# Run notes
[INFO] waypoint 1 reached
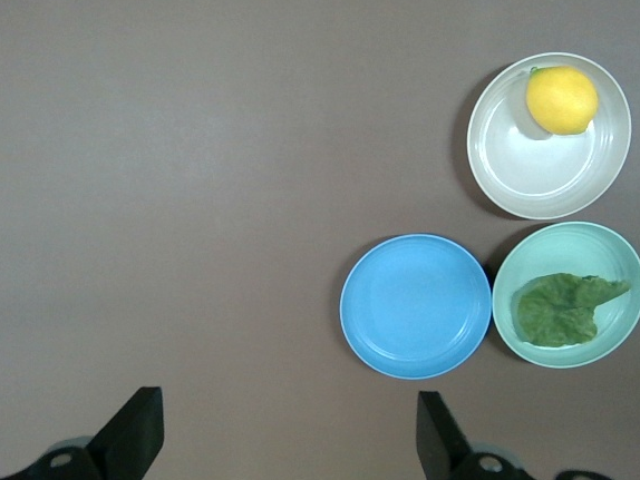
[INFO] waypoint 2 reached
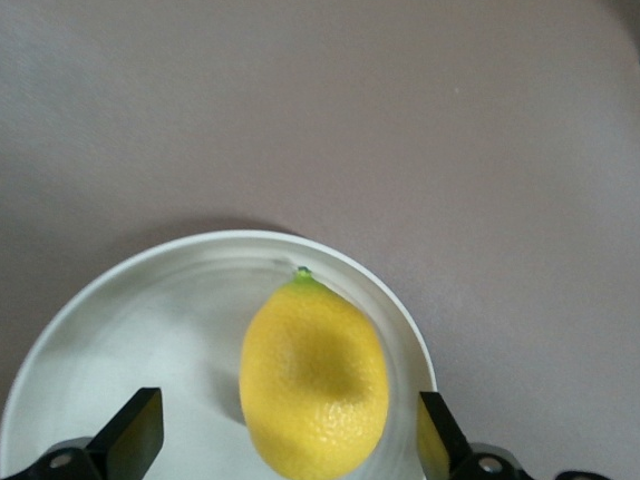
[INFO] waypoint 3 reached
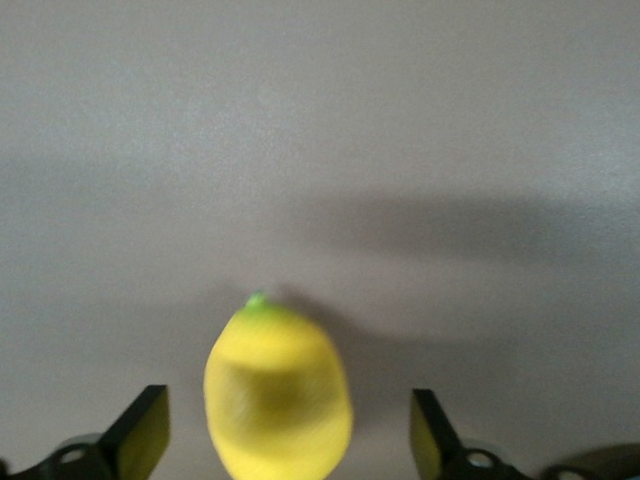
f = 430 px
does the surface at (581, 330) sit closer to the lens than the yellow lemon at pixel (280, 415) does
Nope.

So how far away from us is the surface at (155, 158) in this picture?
That's 8.9 in.

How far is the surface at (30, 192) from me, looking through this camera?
It's about 9.1 in away.

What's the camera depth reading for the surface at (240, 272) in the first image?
23.0 in, roughly.

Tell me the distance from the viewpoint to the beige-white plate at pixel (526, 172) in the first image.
Close to 21.6 in.

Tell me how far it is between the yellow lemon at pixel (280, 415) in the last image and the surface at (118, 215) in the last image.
That's roughly 5.4 in.

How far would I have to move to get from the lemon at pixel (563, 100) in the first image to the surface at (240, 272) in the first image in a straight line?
That's roughly 17.3 in.

